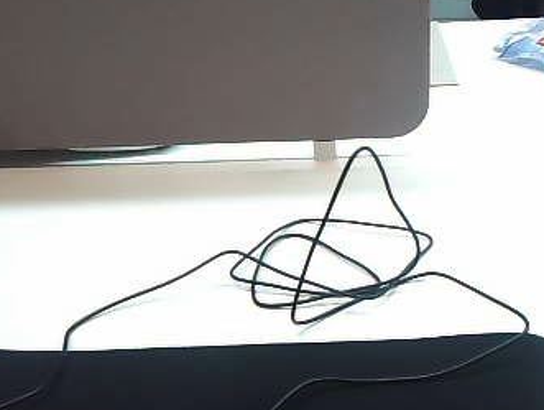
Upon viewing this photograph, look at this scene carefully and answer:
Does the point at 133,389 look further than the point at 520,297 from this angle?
No

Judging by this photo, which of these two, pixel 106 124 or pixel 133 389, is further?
pixel 106 124

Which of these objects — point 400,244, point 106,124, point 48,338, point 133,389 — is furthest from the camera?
point 106,124

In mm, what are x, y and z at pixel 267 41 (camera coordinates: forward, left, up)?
(689, 4, 146)

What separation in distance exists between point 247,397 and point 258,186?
319mm

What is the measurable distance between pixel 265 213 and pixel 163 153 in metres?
0.207

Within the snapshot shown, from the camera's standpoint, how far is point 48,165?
0.790 meters

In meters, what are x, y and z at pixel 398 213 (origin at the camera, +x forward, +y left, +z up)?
(0.600, -0.102, -0.006)

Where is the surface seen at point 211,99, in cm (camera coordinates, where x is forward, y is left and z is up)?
(72.2, 5.7, 9.8)

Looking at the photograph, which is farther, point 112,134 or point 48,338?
point 112,134

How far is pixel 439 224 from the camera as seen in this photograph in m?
0.572

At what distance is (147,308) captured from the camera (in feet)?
1.617

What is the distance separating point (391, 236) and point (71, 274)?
23.6 centimetres

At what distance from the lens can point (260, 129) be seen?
0.729 meters

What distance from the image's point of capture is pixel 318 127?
2.362 ft

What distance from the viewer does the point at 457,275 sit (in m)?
0.494

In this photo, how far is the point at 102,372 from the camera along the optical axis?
0.421m

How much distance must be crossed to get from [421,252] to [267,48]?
262 millimetres

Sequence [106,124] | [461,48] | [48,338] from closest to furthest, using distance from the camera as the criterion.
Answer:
[48,338] < [106,124] < [461,48]

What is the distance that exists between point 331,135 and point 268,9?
129mm

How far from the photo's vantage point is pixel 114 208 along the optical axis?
0.665 m

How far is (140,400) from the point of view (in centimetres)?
39.2

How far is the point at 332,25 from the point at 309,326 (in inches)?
12.71
